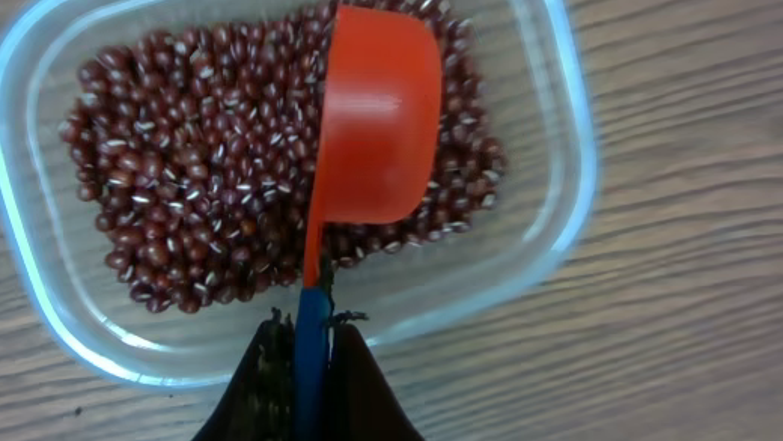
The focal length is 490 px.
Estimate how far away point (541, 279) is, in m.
0.211
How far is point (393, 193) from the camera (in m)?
0.124
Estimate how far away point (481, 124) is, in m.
0.170
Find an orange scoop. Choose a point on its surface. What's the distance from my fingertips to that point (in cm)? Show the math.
Where the fingertips would meet: pixel (323, 349), depth ~ 9.5 cm
Orange scoop: pixel (383, 80), depth ~ 11.4 cm
Ahead = object depth - fingertip depth = 11.4 - 9.5 = 1.9 cm
Right of the fingertips ~ 1.4 cm
Down from the fingertips ~ -5.5 cm
Straight-line distance = sqrt(ahead**2 + right**2 + down**2) = sqrt(1.9**2 + 1.4**2 + (-5.5)**2) = 6.0 cm
